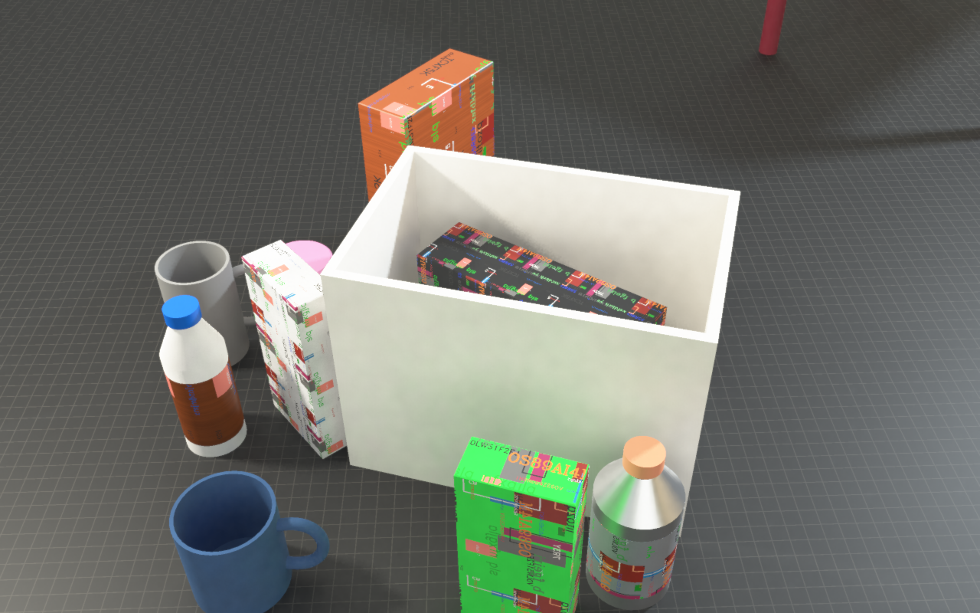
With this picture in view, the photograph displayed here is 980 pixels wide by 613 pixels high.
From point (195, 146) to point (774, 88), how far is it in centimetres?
84.5

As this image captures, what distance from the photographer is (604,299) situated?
789 mm

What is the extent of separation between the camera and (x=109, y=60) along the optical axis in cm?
152.0

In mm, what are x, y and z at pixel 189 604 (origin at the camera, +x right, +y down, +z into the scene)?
(-240, 237, 760)

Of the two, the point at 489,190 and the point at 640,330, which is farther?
the point at 489,190

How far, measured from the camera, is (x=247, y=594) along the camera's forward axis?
2.396ft

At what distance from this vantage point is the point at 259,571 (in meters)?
0.724

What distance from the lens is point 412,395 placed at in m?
0.786

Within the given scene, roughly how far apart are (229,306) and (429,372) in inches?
10.83

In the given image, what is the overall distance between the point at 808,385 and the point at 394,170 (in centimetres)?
45.7

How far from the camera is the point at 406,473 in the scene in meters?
0.854

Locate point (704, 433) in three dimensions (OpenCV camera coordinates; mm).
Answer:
(202, 119, 894)

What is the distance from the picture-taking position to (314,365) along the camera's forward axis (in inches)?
31.68

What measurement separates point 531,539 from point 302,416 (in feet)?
0.966

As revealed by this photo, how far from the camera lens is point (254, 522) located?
0.790m

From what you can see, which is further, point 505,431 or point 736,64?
point 736,64

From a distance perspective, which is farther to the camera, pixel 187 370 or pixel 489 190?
pixel 489 190

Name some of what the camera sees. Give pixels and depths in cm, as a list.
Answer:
- bottle (200, 380): 81.8 cm
